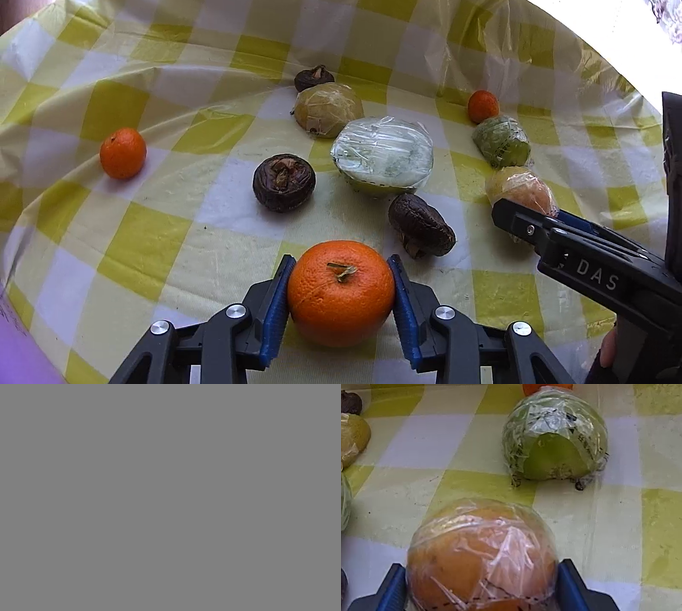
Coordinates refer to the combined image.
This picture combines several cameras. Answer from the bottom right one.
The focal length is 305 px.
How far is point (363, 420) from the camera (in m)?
0.231
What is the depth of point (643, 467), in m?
0.153
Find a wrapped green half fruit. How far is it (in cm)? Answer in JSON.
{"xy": [556, 441], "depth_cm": 14.1}
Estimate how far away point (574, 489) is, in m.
0.156
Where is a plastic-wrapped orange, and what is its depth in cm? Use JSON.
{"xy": [482, 579], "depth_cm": 9.6}
